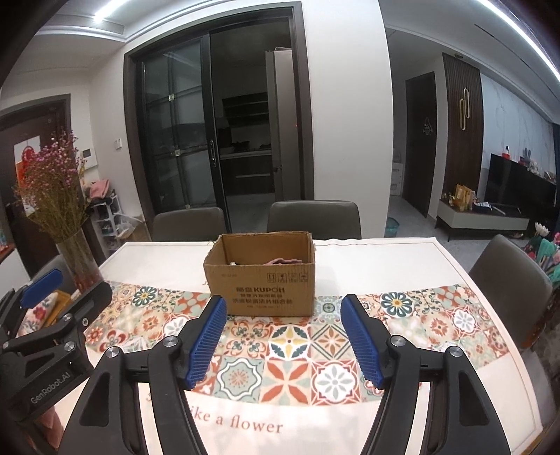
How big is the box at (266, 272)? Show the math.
True size: about 22.9 cm
Edges: (204, 272), (315, 272)
Size in pixels = 315 - 204 = 111 px
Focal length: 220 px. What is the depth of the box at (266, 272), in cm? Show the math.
Depth = focal length * true size / size in pixels = 220 * 22.9 / 111 = 45.4 cm
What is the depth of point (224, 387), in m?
0.33
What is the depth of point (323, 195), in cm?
154.7
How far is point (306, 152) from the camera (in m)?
1.40
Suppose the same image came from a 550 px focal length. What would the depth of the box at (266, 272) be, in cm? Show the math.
Depth = focal length * true size / size in pixels = 550 * 22.9 / 111 = 113.5 cm
